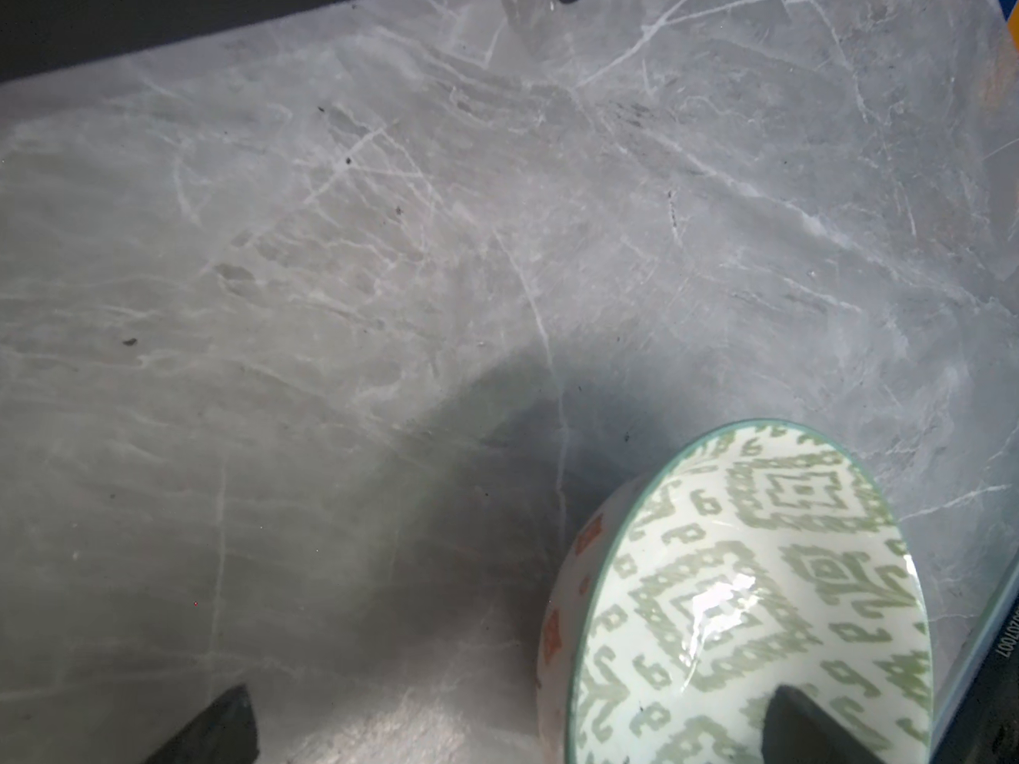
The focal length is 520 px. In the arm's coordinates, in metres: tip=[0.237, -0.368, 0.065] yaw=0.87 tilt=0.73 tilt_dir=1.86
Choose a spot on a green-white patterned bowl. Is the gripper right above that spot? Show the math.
Green-white patterned bowl: at (739, 583)
Where the gripper would land: (424, 646)
Error right in the picture ≈ 0.102 m
Error up in the picture ≈ 0.010 m
Picture right, in the arm's axes = (cos(yaw), sin(yaw)) = (cos(0.87), sin(0.87)) = (0.645, 0.764)
Picture up, in the arm's axes = (-sin(yaw), cos(yaw)) = (-0.764, 0.645)
Move = error right × picture right + error up × picture up = 0.102 × (0.645, 0.764) + 0.010 × (-0.764, 0.645) = (0.058, 0.084) m
Target = tip + move = (0.237, -0.368) + (0.058, 0.084) = (0.295, -0.284) m
Length of the move = √(0.058² + 0.084²) = 0.102 m
Lined up (within 0.02 m)? 0.102 ≥ 0.02, so no
